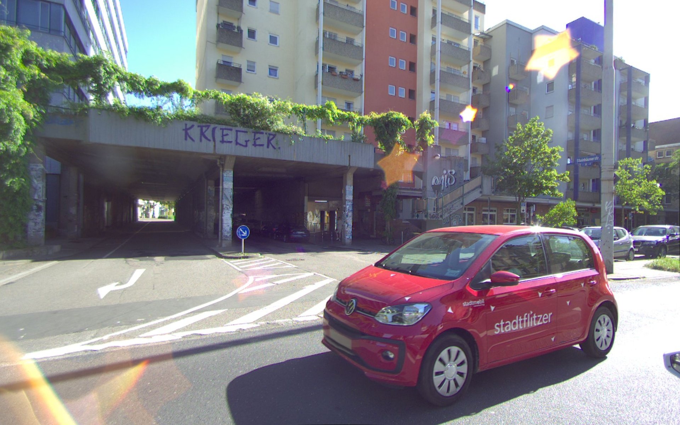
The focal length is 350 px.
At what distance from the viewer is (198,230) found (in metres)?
28.5

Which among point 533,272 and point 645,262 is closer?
point 533,272

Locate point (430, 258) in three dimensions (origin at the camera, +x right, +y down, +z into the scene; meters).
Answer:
(1.18, 0.56, 4.67)

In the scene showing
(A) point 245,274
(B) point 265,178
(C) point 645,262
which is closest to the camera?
(A) point 245,274

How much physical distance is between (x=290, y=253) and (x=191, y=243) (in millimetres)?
8085

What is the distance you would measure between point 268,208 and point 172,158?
1754cm

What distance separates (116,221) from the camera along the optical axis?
152 ft

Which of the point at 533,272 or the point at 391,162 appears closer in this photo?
the point at 533,272

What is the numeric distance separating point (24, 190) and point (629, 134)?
5830 cm

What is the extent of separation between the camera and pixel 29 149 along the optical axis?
15.5m

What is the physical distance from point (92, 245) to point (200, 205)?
10.3m

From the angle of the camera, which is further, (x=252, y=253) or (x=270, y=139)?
(x=270, y=139)

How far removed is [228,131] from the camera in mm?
18380

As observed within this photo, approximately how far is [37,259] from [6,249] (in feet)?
3.87

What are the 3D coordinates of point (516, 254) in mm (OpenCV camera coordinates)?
(1770, 384, 3553)

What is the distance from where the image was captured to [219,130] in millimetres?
18159

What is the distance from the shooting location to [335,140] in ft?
69.8

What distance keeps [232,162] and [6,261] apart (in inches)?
467

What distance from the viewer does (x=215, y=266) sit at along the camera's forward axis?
1190 cm

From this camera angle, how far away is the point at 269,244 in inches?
828

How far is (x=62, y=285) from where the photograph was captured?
822cm

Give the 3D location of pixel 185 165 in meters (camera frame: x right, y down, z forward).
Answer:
(-11.14, -3.34, 24.65)

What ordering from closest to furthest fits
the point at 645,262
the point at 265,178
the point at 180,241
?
the point at 645,262
the point at 180,241
the point at 265,178
